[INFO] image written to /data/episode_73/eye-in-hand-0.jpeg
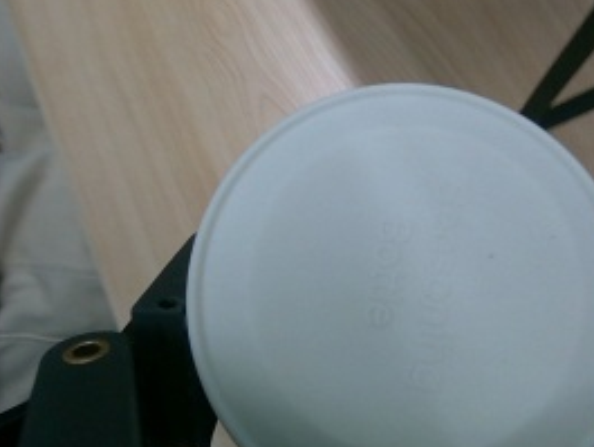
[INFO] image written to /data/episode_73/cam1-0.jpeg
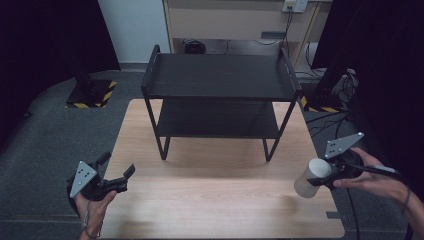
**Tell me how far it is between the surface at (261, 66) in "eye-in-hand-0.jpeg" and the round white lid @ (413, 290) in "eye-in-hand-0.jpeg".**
About 31.7 cm

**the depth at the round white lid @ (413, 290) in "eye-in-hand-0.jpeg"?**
About 7.3 cm

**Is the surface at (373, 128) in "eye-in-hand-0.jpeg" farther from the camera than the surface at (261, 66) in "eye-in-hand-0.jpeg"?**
No

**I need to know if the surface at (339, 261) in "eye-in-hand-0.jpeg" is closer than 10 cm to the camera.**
Yes

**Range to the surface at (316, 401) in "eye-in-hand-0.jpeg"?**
About 6.9 cm

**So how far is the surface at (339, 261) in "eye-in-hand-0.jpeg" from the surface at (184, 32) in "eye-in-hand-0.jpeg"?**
About 34.5 cm

